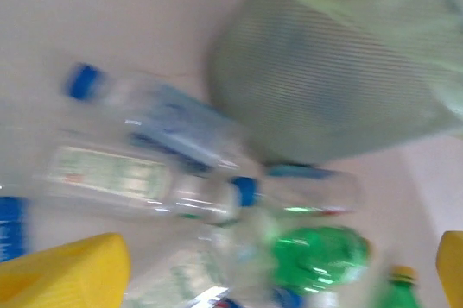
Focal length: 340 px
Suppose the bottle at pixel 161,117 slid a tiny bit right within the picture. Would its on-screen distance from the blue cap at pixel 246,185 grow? no
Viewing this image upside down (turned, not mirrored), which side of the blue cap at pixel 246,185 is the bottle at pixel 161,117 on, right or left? right
